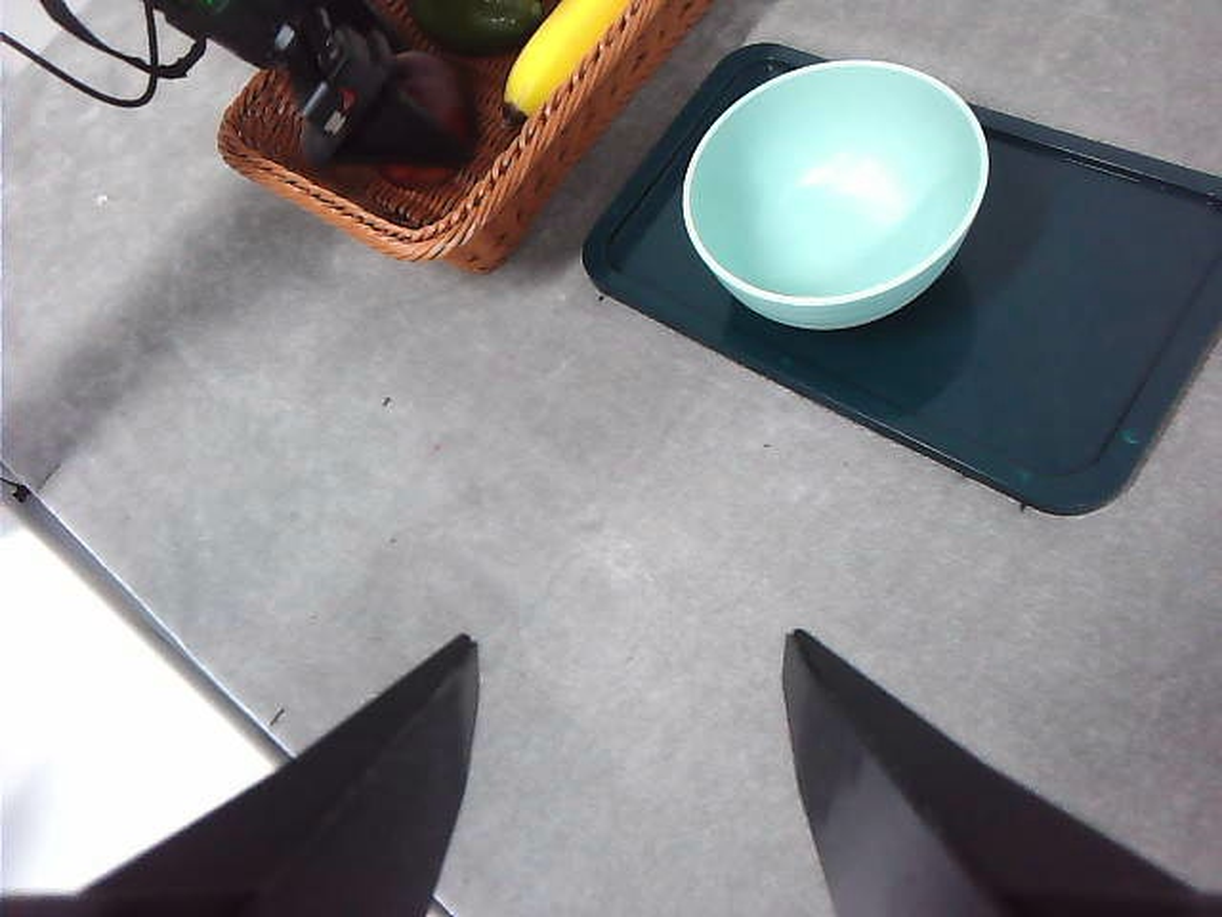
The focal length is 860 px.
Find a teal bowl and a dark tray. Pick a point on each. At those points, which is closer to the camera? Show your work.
Teal bowl: at (833, 190), depth ≈ 40.0 cm
Dark tray: at (1033, 373), depth ≈ 35.0 cm
Compare the depths: 35.0 < 40.0
Closer to the camera: dark tray
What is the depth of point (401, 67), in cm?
43.2
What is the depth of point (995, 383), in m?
0.35
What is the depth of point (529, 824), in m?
0.34
